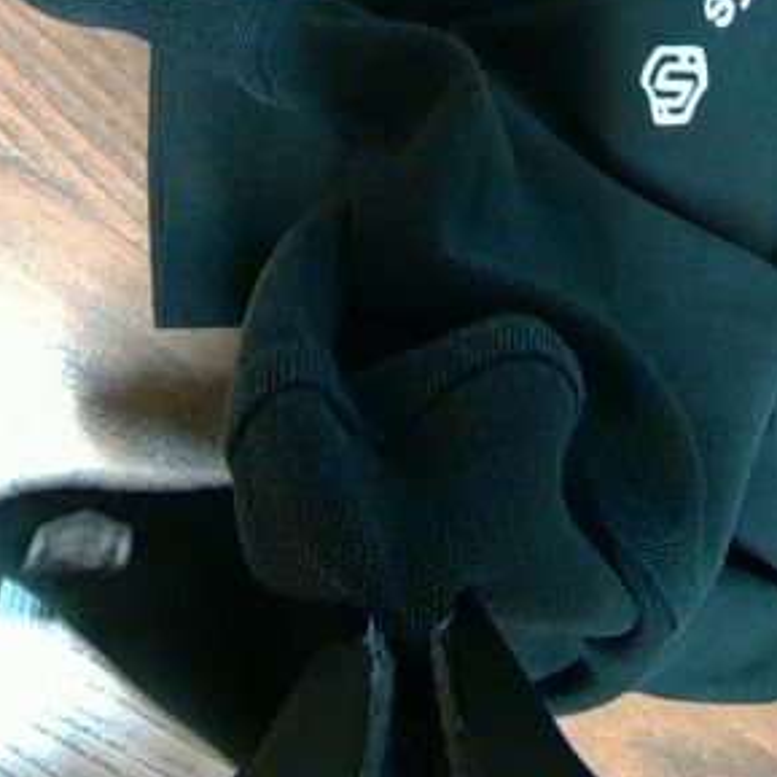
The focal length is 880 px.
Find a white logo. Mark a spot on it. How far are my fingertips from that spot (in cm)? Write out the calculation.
Where the fingertips would meet: pixel (403, 627), depth ≈ 9.5 cm
White logo: pixel (678, 76), depth ≈ 26.2 cm
Ahead = object depth - fingertip depth = 26.2 - 9.5 = 16.7 cm
Right of the fingertips ≈ 8.1 cm
Down from the fingertips ≈ -10.6 cm
Distance = √(ahead² + right² + down²) = √(16.7² + 8.1² + (-10.6)²) = 21.4 cm
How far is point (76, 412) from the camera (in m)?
0.24
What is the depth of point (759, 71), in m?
0.27
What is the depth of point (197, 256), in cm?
24.5
